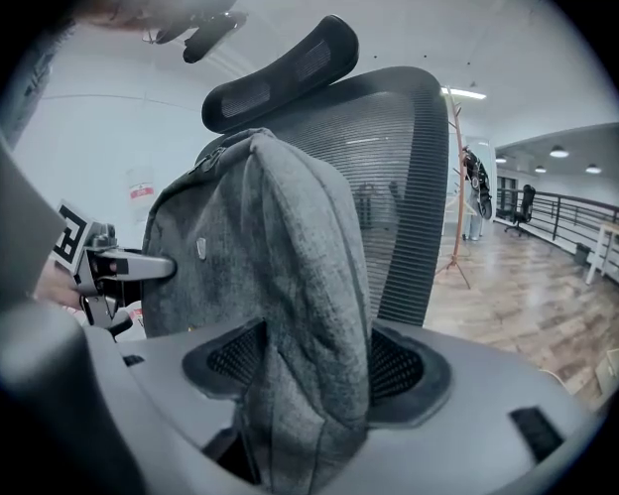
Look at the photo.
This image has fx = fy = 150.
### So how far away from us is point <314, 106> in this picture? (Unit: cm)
19.4 cm

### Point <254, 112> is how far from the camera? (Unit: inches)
8.8 in

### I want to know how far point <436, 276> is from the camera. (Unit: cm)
113.9 cm

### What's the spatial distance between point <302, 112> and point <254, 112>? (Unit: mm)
101 mm

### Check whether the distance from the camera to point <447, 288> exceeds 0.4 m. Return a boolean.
true

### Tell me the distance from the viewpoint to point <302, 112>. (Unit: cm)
20.4 cm

